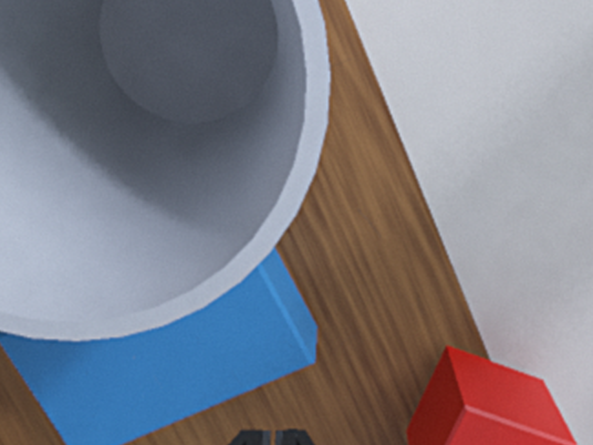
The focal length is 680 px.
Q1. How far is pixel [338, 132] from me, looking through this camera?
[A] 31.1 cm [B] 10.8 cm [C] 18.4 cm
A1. C

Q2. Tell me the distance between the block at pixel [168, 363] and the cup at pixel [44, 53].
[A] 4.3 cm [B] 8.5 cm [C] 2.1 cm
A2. B

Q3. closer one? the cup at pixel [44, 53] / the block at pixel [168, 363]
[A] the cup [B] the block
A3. A

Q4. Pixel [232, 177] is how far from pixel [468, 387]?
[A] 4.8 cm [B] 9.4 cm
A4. B

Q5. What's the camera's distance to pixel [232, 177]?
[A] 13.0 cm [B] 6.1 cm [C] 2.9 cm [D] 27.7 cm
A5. A

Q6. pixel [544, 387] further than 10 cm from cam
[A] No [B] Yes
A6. B

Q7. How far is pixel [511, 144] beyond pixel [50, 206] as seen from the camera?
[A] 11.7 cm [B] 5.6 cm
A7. B

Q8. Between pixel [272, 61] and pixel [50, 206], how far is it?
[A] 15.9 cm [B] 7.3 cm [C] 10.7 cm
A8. B

